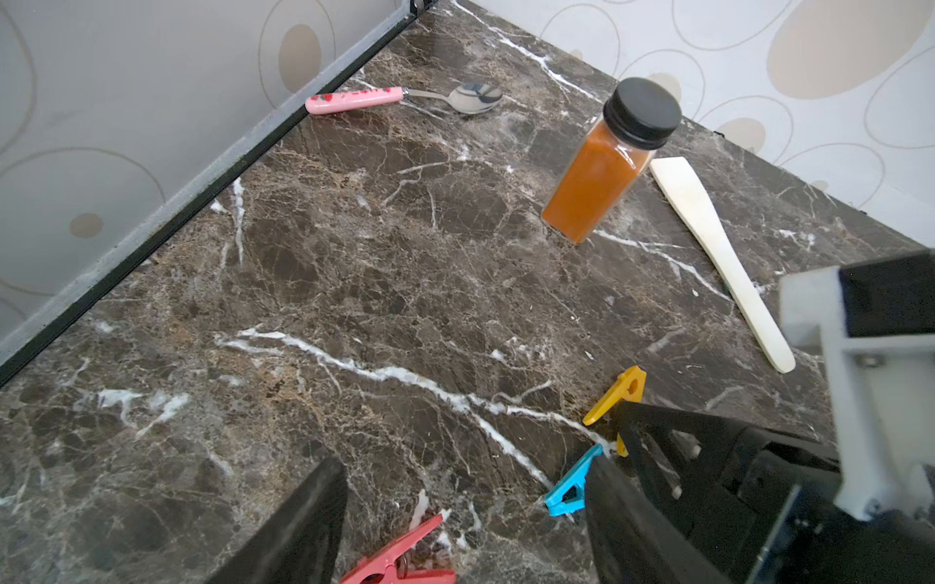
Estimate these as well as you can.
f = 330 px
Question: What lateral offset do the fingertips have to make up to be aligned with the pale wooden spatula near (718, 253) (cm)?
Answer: 23.2 centimeters right, more or less.

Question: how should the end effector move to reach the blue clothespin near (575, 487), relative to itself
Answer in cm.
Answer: The blue clothespin near (575, 487) is 6.8 centimeters right, 10.2 centimeters down and 6.4 centimeters forward.

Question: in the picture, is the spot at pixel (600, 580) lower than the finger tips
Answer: Yes.

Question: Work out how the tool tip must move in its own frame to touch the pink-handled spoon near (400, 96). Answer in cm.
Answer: Using the gripper's own axes, the move from the fingertips to the pink-handled spoon near (400, 96) is 5.5 centimeters left, 10.1 centimeters up and 26.9 centimeters forward.

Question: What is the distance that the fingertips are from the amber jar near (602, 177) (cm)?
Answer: Roughly 19.5 centimeters.

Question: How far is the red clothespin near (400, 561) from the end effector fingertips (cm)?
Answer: Around 11.9 centimeters, I'd say.

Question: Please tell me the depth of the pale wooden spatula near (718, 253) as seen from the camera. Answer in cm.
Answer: Approximately 29.8 centimeters.

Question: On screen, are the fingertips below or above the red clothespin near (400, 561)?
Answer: The fingertips appear above the red clothespin near (400, 561) in the camera image.

